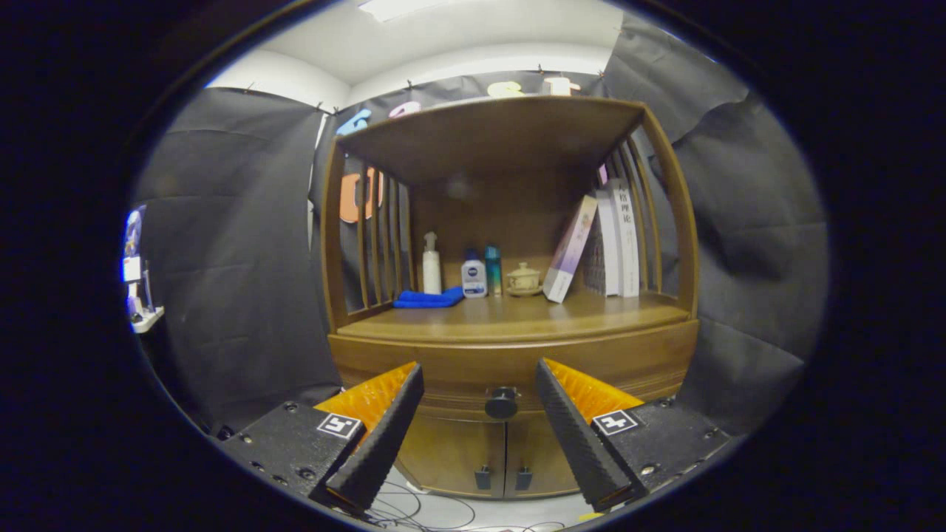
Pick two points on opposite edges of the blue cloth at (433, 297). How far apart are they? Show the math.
True span: about 16.0 cm
Opposite edges: (394, 301), (463, 295)
Span in pixels = sqrt((463 - 394)^2 + (301 - 295)^2) = 69 px
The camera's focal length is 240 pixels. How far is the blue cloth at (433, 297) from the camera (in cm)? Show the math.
Depth = focal length * true span / span in pixels = 240 * 16.0 / 69 = 55.7 cm
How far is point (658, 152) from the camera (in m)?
0.248
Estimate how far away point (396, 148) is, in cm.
41.1
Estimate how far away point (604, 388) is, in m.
0.097
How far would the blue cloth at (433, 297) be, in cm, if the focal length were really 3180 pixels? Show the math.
Depth = focal length * true span / span in pixels = 3180 * 16.0 / 69 = 737.4 cm
